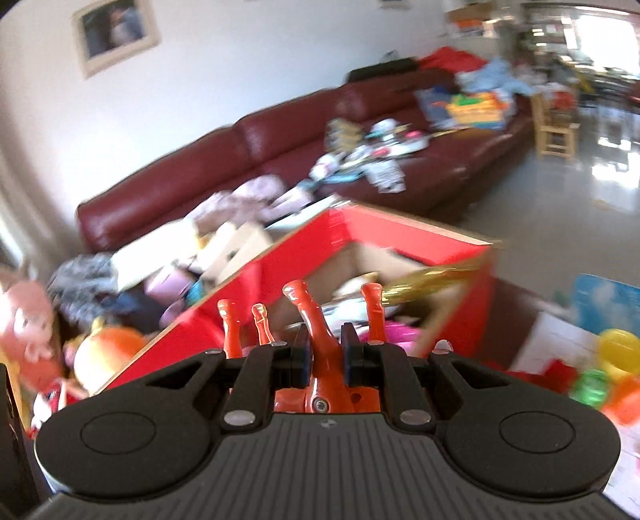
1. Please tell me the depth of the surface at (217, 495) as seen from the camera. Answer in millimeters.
roughly 33 millimeters
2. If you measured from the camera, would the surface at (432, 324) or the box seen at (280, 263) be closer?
the surface at (432, 324)
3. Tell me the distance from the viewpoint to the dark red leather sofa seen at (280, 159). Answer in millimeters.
roughly 1435 millimeters
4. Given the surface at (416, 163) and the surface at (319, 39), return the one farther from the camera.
the surface at (319, 39)
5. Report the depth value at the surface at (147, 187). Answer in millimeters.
roughly 1128 millimeters
